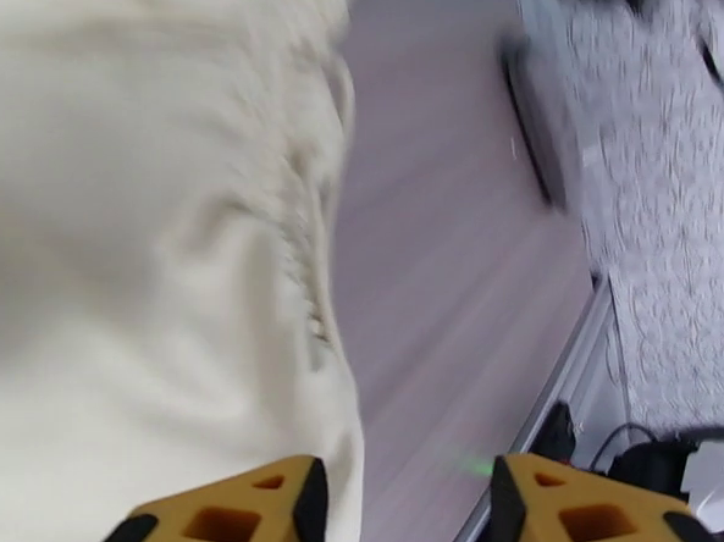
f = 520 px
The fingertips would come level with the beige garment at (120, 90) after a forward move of 0.123 meters.
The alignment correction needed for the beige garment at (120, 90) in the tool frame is 0.108 meters left and 0.055 meters up.
